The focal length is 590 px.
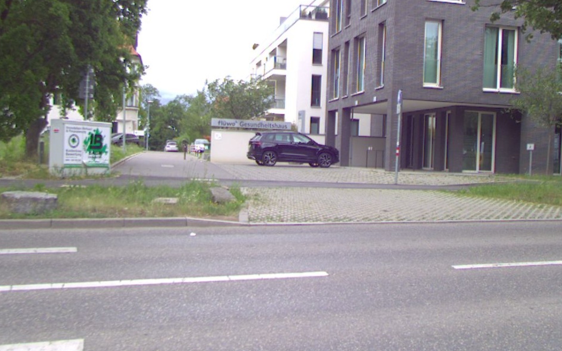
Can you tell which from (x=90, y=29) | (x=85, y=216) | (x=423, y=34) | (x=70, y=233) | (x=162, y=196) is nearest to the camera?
(x=70, y=233)

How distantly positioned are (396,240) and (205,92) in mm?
26000

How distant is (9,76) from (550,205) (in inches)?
546

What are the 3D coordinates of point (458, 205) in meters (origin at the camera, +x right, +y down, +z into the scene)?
(3.81, 0.61, 12.74)

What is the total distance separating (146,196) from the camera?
10.6m

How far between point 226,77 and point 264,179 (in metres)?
17.0

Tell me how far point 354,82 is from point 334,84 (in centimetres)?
388

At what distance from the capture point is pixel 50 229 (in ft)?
27.3

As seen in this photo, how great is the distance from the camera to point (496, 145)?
87.4 ft

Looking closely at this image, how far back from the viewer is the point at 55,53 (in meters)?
16.4

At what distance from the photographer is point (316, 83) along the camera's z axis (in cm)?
4404

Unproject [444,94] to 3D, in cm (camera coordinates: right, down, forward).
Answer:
(671, -320, 2418)

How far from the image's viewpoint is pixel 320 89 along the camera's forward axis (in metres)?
40.7

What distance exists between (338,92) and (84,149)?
712 inches

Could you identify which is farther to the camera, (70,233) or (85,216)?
(85,216)

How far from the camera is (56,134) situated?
1537cm

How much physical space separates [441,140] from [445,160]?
860 mm

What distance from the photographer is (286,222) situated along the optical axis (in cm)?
947

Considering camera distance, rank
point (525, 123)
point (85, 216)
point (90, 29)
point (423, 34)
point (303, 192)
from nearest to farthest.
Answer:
1. point (85, 216)
2. point (303, 192)
3. point (90, 29)
4. point (423, 34)
5. point (525, 123)

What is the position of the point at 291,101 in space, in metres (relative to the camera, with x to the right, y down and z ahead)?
(0.77, -5.03, 41.72)

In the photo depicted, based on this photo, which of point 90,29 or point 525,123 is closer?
point 90,29

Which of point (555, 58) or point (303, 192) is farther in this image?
point (555, 58)

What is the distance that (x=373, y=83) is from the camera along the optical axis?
2589 centimetres
